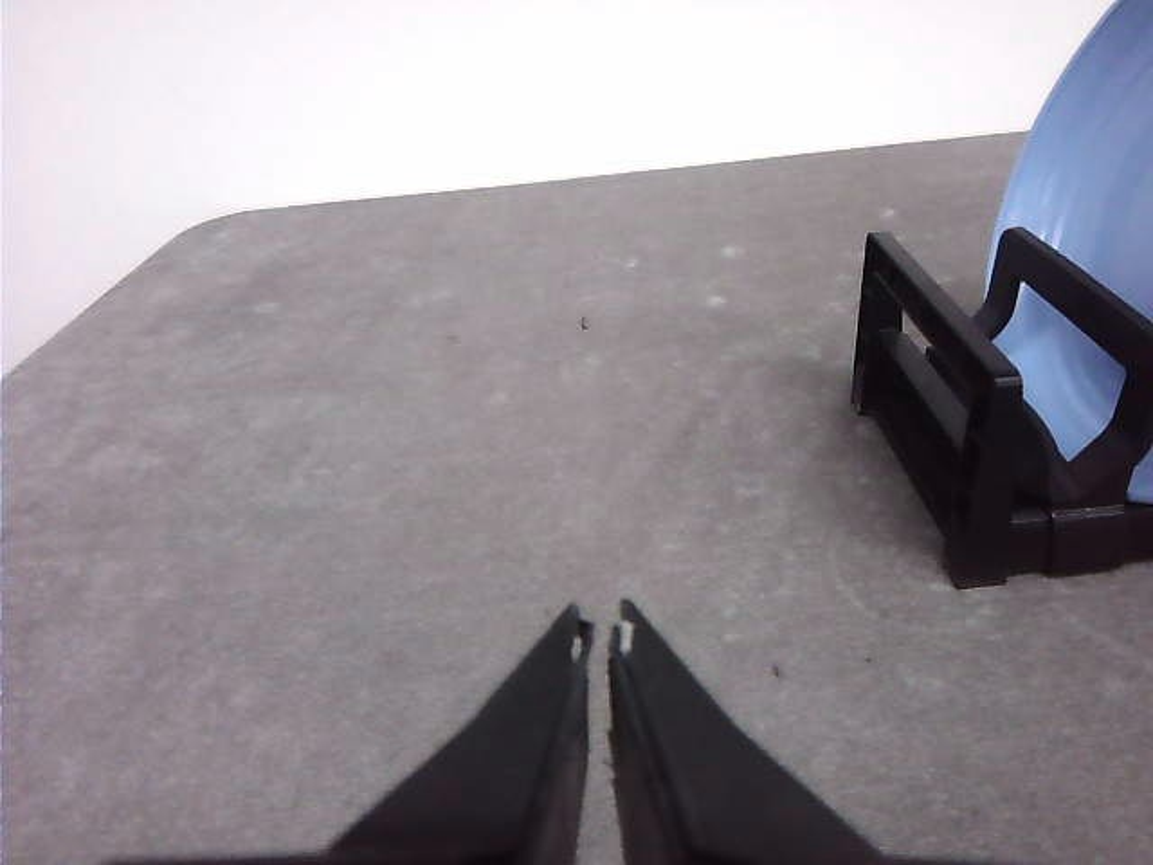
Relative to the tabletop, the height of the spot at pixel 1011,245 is 7.1 centimeters.
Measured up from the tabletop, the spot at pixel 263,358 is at 0.0 centimeters.
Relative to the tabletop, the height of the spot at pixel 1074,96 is 11.3 centimeters.
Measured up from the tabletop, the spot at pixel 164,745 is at 0.0 centimeters.
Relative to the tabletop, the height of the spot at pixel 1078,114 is 10.7 centimeters.
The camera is 20.8 centimeters above the tabletop.
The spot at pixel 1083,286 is 7.7 centimeters above the tabletop.
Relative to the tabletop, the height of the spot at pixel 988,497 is 3.5 centimeters.
